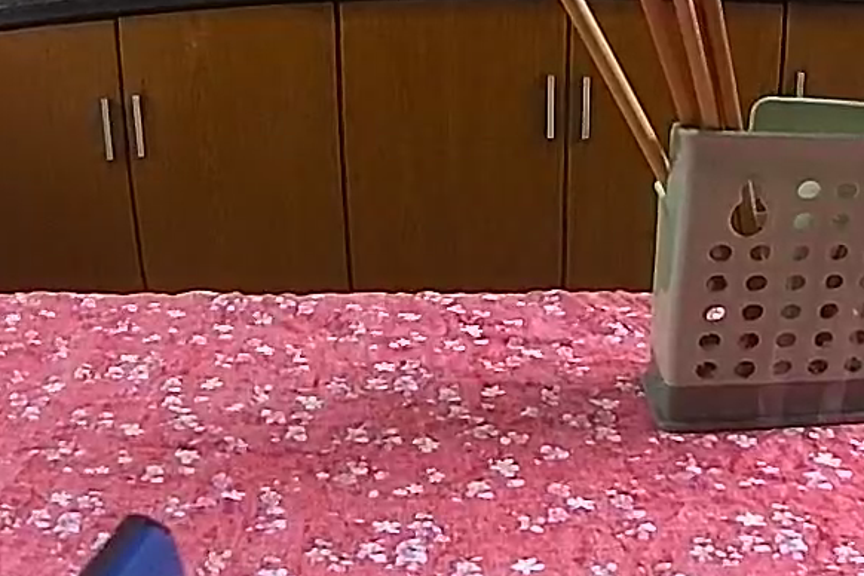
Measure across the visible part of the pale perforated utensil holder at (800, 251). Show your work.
True span ≈ 15.4 cm
Edge pixels: (791, 425), (820, 101)
Span in pixels = √((820 - 791)² + (425 - 101)²) = 325 px
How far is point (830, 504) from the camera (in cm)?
35.9
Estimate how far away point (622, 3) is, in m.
1.455
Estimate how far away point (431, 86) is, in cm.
146.3
